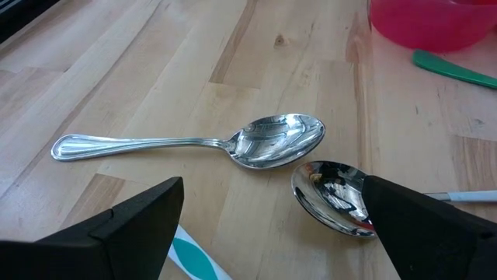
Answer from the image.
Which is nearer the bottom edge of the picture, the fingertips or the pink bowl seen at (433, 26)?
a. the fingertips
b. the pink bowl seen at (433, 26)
a. the fingertips
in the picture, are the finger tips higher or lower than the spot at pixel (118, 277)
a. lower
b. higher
b. higher
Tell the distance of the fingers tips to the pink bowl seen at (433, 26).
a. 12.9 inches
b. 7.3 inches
b. 7.3 inches
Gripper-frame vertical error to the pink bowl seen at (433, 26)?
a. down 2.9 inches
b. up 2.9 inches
b. up 2.9 inches
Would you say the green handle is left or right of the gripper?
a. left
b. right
b. right
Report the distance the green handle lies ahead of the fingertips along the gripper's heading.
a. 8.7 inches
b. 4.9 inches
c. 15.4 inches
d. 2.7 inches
b. 4.9 inches
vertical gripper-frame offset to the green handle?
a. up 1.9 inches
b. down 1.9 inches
a. up 1.9 inches
